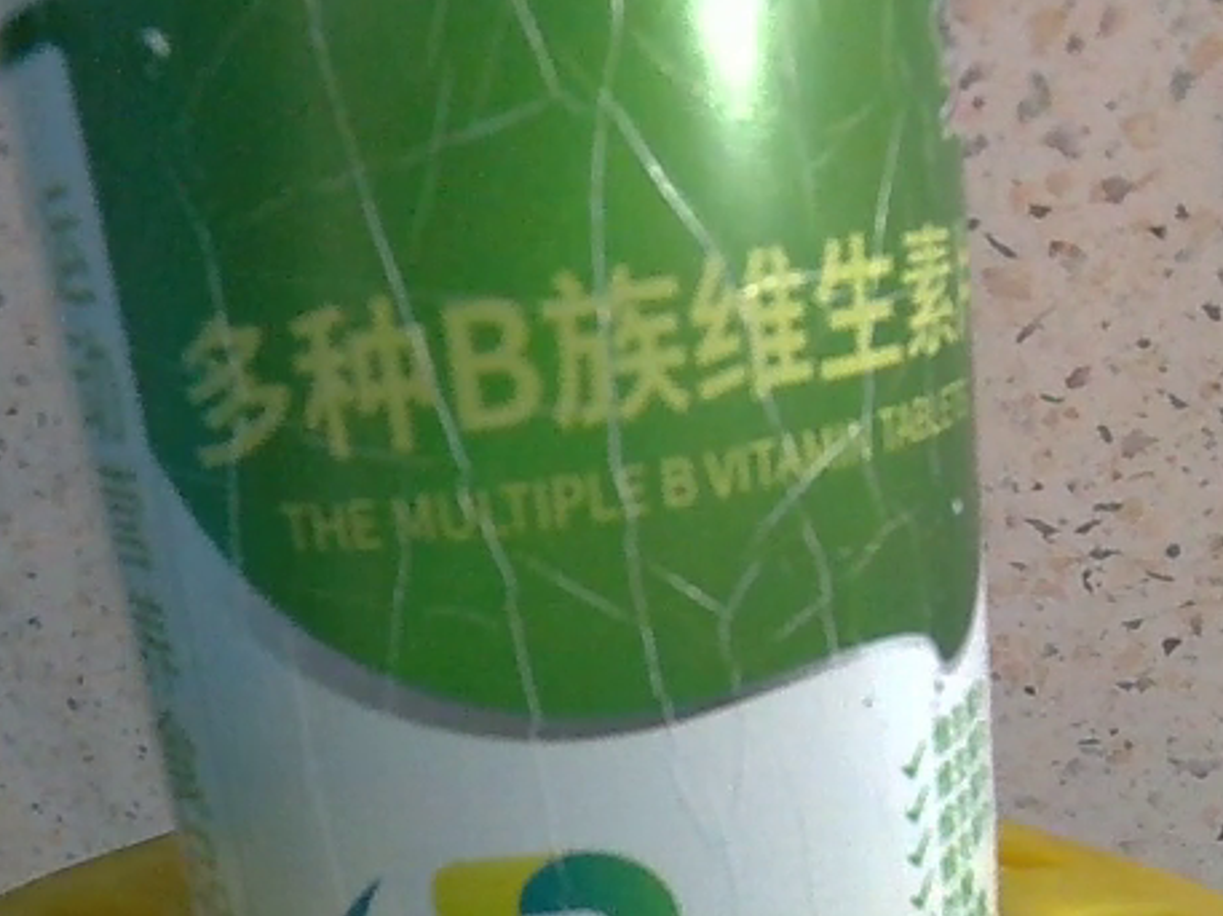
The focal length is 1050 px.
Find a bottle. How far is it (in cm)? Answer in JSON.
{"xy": [496, 207], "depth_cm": 3.8}
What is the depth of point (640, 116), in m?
0.039
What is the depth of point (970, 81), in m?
0.103
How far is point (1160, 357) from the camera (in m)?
0.109
